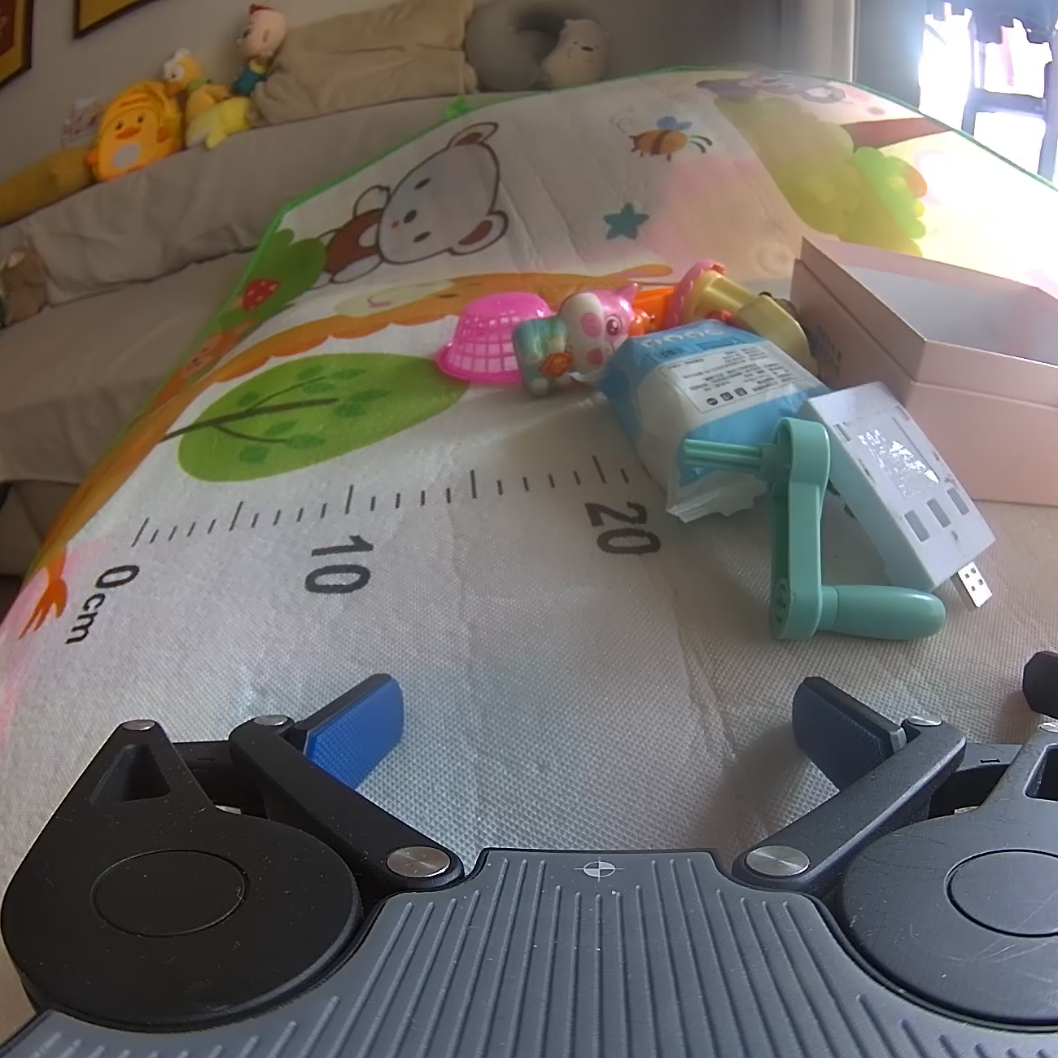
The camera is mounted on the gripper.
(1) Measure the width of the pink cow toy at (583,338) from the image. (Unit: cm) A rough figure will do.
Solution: 6 cm
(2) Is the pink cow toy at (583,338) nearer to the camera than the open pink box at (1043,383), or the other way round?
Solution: the open pink box
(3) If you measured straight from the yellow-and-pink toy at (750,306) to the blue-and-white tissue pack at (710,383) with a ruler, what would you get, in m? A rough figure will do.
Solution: 0.07 m
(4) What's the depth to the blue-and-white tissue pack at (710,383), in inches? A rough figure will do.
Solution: 8 in
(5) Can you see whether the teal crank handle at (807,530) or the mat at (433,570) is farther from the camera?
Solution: the mat
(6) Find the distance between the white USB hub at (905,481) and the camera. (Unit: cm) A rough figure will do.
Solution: 19 cm
